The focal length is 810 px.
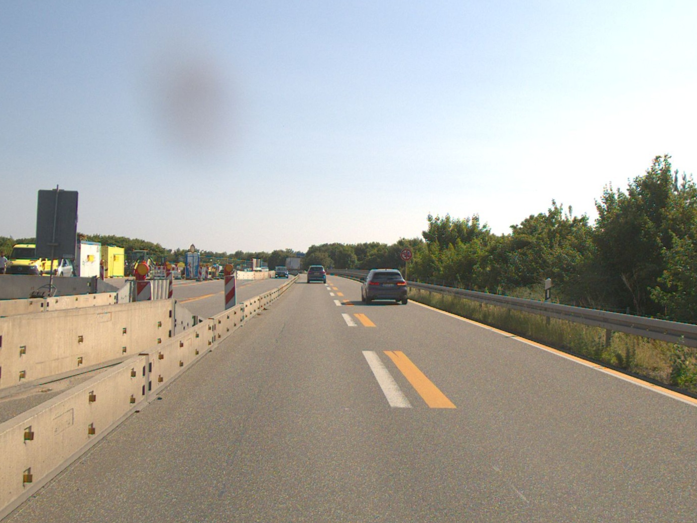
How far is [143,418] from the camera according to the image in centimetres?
817

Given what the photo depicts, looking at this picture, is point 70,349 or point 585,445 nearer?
point 585,445

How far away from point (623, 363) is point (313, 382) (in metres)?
5.43

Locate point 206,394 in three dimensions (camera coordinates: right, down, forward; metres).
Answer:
(-1.70, 1.51, 9.69)

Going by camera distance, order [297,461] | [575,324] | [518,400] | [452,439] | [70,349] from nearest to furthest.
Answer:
[297,461] → [452,439] → [518,400] → [70,349] → [575,324]

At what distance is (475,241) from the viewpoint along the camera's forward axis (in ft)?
189

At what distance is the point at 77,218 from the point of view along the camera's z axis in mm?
24916

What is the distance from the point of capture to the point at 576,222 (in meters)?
38.1

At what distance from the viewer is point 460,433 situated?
306 inches

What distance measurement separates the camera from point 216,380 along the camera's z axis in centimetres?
1083

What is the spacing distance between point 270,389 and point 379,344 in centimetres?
618

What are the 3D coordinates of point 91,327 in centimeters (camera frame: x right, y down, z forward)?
(-363, 88, 1138)

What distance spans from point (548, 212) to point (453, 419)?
3787 cm

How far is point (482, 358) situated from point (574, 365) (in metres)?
1.58

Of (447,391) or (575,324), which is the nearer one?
(447,391)

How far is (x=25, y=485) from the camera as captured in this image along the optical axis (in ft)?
16.3

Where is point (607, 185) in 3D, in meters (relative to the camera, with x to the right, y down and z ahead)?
(8.94, -2.51, 28.08)

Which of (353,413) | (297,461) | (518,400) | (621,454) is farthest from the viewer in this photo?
(518,400)

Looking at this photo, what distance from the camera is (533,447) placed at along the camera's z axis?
23.5ft

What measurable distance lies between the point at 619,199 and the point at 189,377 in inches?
823

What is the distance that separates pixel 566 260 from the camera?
103ft

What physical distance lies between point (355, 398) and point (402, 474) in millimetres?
3386

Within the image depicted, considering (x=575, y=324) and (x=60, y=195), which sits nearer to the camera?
(x=575, y=324)
